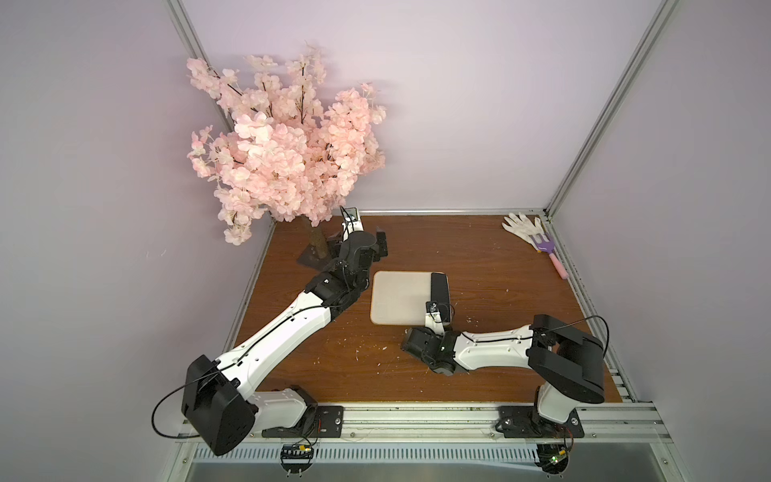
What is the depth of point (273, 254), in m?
1.117
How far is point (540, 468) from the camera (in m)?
0.690
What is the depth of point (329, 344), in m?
0.889
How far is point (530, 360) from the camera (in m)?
0.460
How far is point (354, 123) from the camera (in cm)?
71.6
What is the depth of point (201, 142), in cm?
59.6
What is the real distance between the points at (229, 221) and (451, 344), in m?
0.621
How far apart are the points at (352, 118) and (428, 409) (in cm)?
78.0
